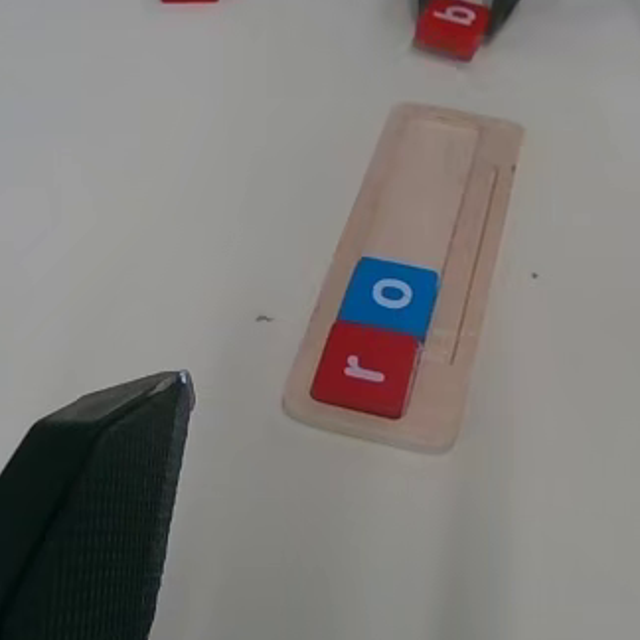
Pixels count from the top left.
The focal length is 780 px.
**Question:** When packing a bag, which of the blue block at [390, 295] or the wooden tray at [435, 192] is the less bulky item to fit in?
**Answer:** The blue block

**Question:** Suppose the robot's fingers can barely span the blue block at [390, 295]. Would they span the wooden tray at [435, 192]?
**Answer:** No

